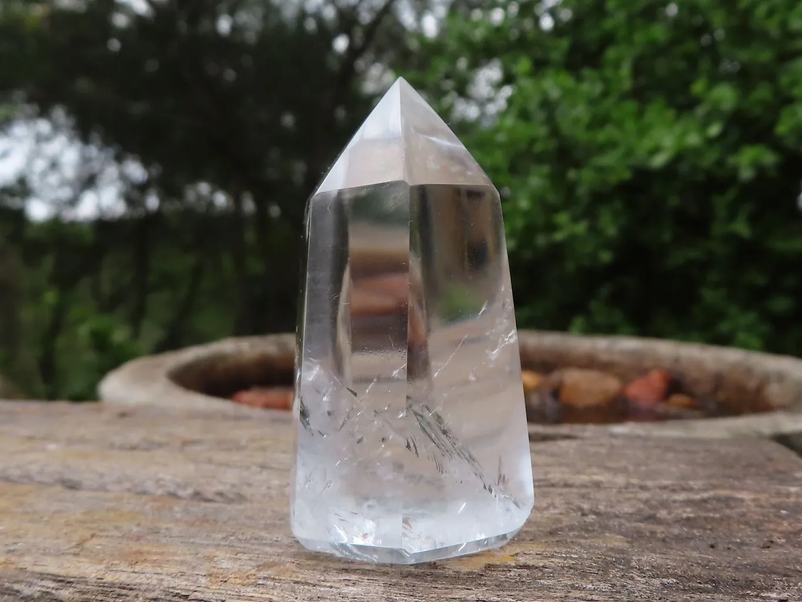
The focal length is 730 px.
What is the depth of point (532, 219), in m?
0.535
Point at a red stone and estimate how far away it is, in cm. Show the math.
Pixel: (648, 388)
Edges: (626, 397), (670, 378)
Apparent span = √((670 − 626)² + (397 − 378)²) = 48 px
Actual span ≈ 3.0 cm
Distance = focal length × actual span / apparent span = 730 × 3.0 / 48 = 45.6 cm
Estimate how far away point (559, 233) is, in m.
0.526
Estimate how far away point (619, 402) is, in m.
0.457
